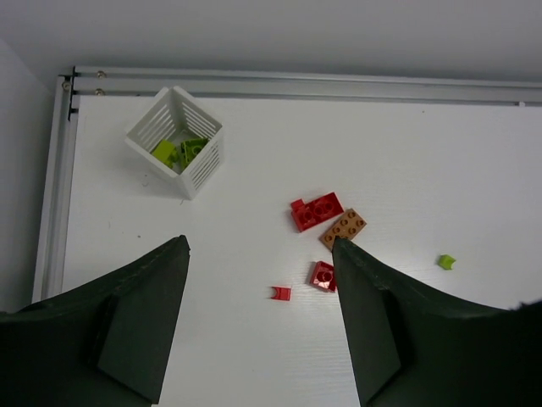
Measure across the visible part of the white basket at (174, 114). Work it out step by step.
True size ≈ 11.4 cm
Edges: (144, 111), (216, 169)
Size in the image = √((216 - 144)² + (169 - 111)²) = 92 px
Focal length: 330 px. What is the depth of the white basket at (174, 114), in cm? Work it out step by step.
Distance from the camera = focal length × true size / size in the image = 330 × 11.4 / 92 = 40.9 cm
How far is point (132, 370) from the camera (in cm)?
9.2
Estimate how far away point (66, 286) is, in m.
0.403
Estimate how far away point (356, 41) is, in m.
0.496
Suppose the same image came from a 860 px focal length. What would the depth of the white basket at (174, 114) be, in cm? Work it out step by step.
Distance from the camera = focal length × true size / size in the image = 860 × 11.4 / 92 = 106.6 cm
